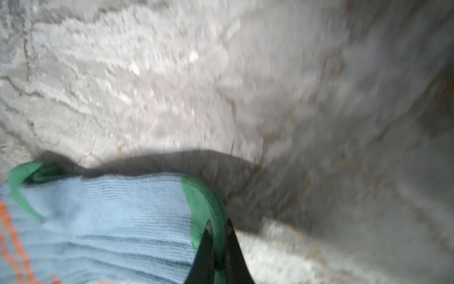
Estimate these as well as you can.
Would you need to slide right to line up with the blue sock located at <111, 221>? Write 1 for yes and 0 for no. 0
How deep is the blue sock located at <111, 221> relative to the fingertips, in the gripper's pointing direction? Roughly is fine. Close to 2cm.
